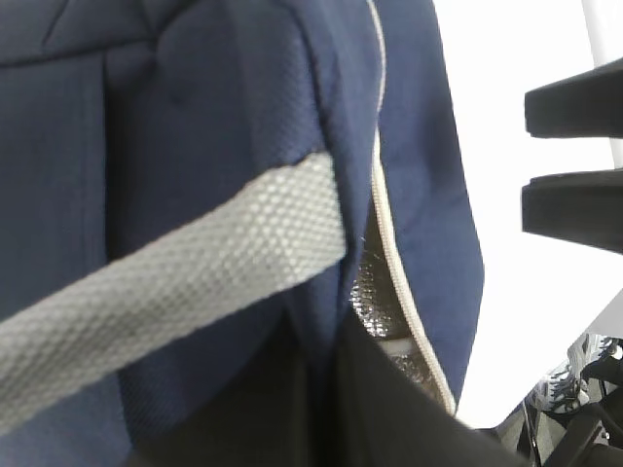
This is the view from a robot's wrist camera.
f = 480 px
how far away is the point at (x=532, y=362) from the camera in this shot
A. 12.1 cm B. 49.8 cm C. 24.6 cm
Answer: B
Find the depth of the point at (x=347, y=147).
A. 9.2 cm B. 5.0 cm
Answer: A
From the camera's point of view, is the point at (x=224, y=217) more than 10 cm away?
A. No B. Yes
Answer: A
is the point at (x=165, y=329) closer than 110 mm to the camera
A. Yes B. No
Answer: A
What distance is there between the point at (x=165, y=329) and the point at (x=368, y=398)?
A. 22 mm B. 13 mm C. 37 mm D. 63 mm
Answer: C
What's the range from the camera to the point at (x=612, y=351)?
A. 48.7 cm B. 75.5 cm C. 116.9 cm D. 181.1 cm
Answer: C
